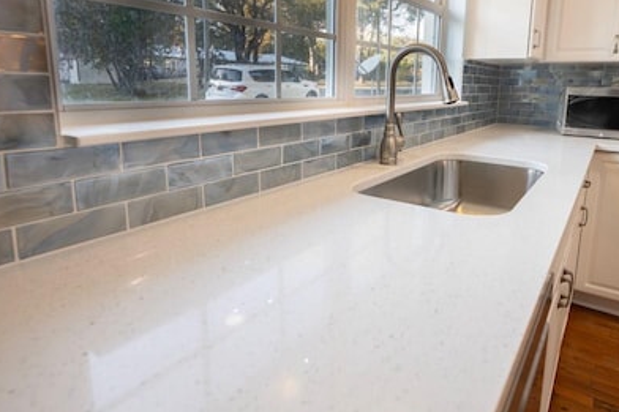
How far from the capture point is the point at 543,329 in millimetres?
680

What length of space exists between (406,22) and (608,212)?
53.6 inches

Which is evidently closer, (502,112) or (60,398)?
(60,398)

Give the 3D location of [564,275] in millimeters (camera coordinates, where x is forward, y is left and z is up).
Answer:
(890, -611, -165)

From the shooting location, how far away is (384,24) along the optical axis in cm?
158

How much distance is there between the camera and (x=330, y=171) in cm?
122

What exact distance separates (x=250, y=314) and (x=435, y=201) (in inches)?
44.0

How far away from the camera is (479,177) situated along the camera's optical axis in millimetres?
1479

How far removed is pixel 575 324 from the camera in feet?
6.22

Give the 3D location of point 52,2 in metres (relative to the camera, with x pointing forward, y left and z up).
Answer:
(0.70, 0.42, 0.34)

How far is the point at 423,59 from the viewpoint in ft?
6.37

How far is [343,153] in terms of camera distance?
4.10 ft

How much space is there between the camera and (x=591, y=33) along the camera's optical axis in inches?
72.1

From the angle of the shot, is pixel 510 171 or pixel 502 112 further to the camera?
pixel 502 112

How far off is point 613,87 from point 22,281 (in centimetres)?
258

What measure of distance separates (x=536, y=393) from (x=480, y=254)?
28 centimetres

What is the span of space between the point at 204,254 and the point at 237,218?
17 cm

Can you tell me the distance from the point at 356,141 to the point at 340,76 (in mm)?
251

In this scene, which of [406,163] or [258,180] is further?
[406,163]

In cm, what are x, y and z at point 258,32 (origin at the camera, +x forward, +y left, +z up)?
(108, 14, 48)

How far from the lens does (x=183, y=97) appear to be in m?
0.96

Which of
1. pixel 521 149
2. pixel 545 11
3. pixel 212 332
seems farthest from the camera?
pixel 545 11

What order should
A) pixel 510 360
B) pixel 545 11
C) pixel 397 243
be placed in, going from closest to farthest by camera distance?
1. pixel 510 360
2. pixel 397 243
3. pixel 545 11
